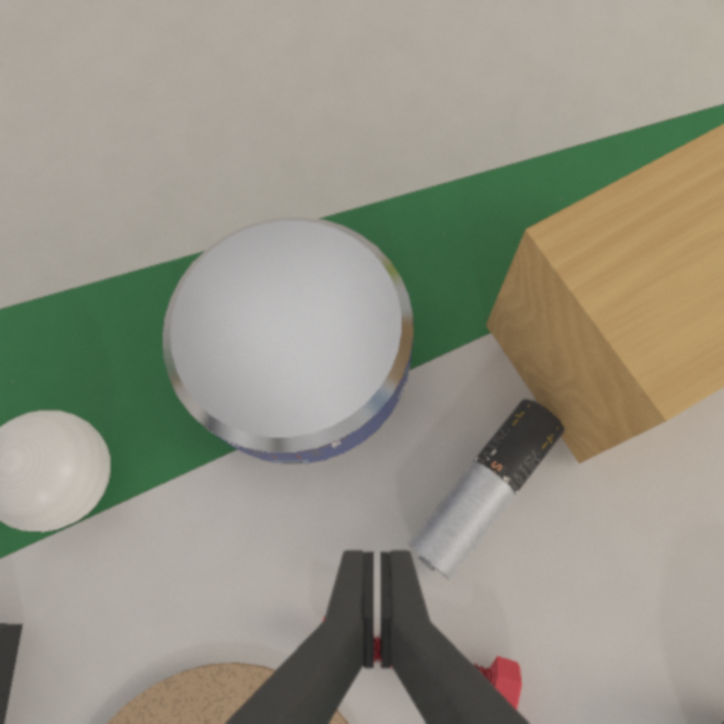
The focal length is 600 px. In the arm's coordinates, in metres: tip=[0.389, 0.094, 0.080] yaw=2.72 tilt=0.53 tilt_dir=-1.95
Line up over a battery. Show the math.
Battery: pixel (486, 487)
Spot straight below the gripper: (383, 565)
Offset right in the picture: about 0.034 m
Offset up in the picture: about 0.024 m
Picture right, in the arm's axes = (cos(yaw), sin(yaw)) = (cos(2.72), sin(2.72)) = (-0.912, 0.409)
Picture up, in the arm's axes = (-sin(yaw), cos(yaw)) = (-0.409, -0.912)
Move = offset right * picture right + offset up * picture up = 0.034 * (-0.912, 0.409) + 0.024 * (-0.409, -0.912) = (-0.041, -0.008) m
New position = tip + move = (0.389, 0.094) + (-0.041, -0.008) = (0.348, 0.086) m
Length of the move = sqrt((-0.041)^2 + (-0.008)^2) = 0.042 m
Lined up already (within 0.02 m)? 0.042 >= 0.02, so no
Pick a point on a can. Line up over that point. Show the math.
Can: pixel (290, 340)
Spot straight below the gripper: (383, 565)
Offset right in the picture: about -0.030 m
Offset up in the picture: about 0.071 m
Picture right, in the arm's axes = (cos(yaw), sin(yaw)) = (cos(2.72), sin(2.72)) = (-0.912, 0.409)
Picture up, in the arm's axes = (-sin(yaw), cos(yaw)) = (-0.409, -0.912)
Move = offset right * picture right + offset up * picture up = -0.030 * (-0.912, 0.409) + 0.071 * (-0.409, -0.912) = (-0.002, -0.077) m
New position = tip + move = (0.389, 0.094) + (-0.002, -0.077) = (0.387, 0.017) m
Length of the move = sqrt((-0.002)^2 + (-0.077)^2) = 0.077 m
Lined up already (within 0.02 m)? 0.077 >= 0.02, so no
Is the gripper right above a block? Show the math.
Block: pixel (687, 279)
Spot straight below the gripper: (383, 565)
Offset right in the picture: about 0.081 m
Offset up in the picture: about 0.073 m
Picture right, in the arm's axes = (cos(yaw), sin(yaw)) = (cos(2.72), sin(2.72)) = (-0.912, 0.409)
Picture up, in the arm's axes = (-sin(yaw), cos(yaw)) = (-0.409, -0.912)
Move = offset right * picture right + offset up * picture up = 0.081 * (-0.912, 0.409) + 0.073 * (-0.409, -0.912) = (-0.104, -0.033) m
New position = tip + move = (0.389, 0.094) + (-0.104, -0.033) = (0.285, 0.061) m
Length of the move = sqrt((-0.104)^2 + (-0.033)^2) = 0.109 m
Lined up (within 0.02 m)? 0.109 >= 0.02, so no
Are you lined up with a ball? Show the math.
Ball: pixel (42, 471)
Spot straight below the gripper: (383, 565)
Offset right in the picture: about -0.104 m
Offset up in the picture: about 0.028 m
Picture right, in the arm's axes = (cos(yaw), sin(yaw)) = (cos(2.72), sin(2.72)) = (-0.912, 0.409)
Picture up, in the arm's axes = (-sin(yaw), cos(yaw)) = (-0.409, -0.912)
Move = offset right * picture right + offset up * picture up = -0.104 * (-0.912, 0.409) + 0.028 * (-0.409, -0.912) = (0.083, -0.068) m
New position = tip + move = (0.389, 0.094) + (0.083, -0.068) = (0.472, 0.026) m
Length of the move = sqrt(0.083^2 + (-0.068)^2) = 0.107 m
Lined up (within 0.02 m)? 0.107 >= 0.02, so no
